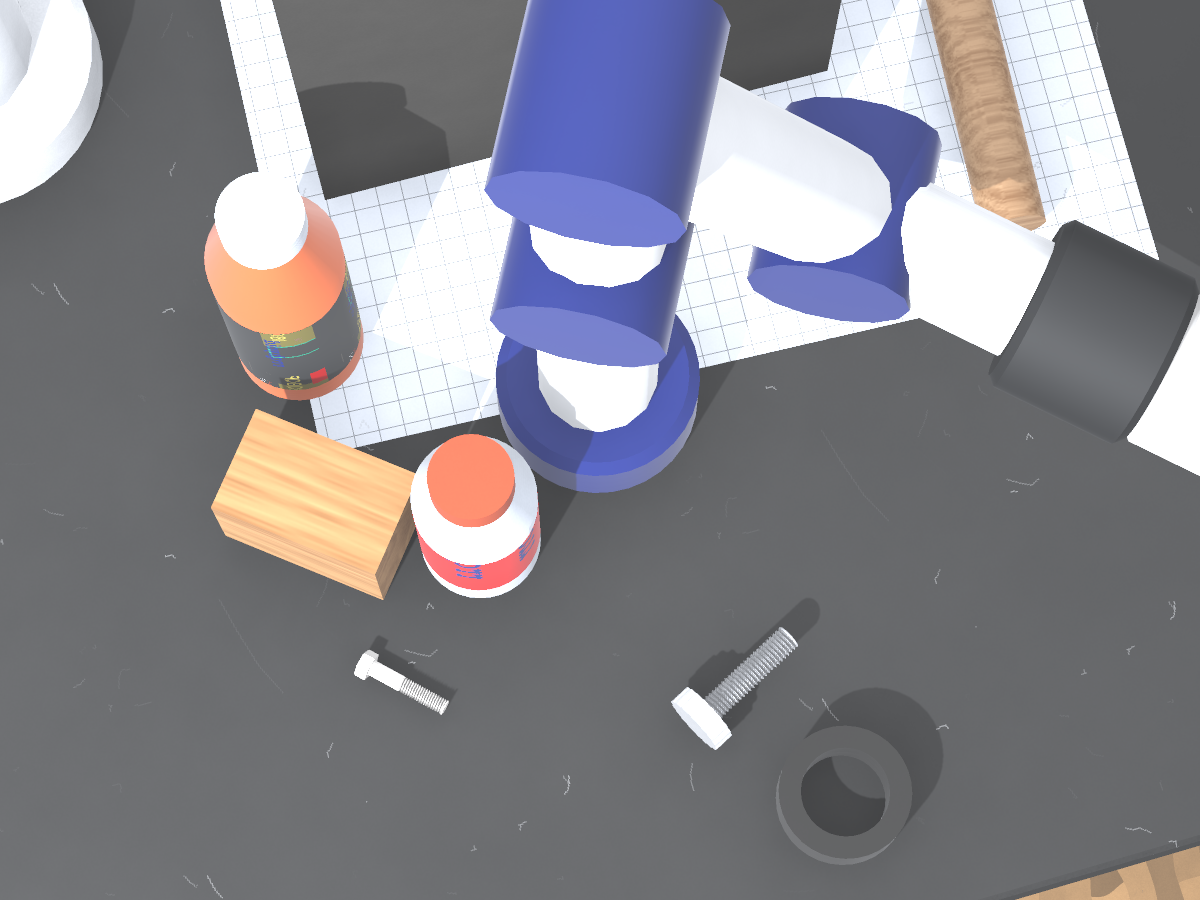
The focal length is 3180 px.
**Question:** How do the block at pixel (317, 504) and the spot at (642, 249) compare, which is closer to the camera?
**Answer:** spot at (642, 249)

**Question:** The block at pixel (317, 504) is how far from the spot at (500, 421) in m? A rough figure will do. Number only.
**Answer:** 0.09

**Question:** How far apart, point to point, are the bolt at pixel (731, 690) and the spot at (642, 249) in m? A rough figure will do. Number only.
**Answer:** 0.25

**Question:** What is the depth value of the spot at (500, 421) in m? A rough figure will do. Number only.
**Answer:** 1.19

**Question:** How much distance separates the camera from the bottle at pixel (283, 288) in m? A rough figure will do. Number only.
**Answer:** 1.08

**Question:** Kindly provide the distance between the bottle at pixel (283, 288) and the spot at (156, 159). (Unit: m) A rough figure will do. Number only.
**Answer:** 0.16

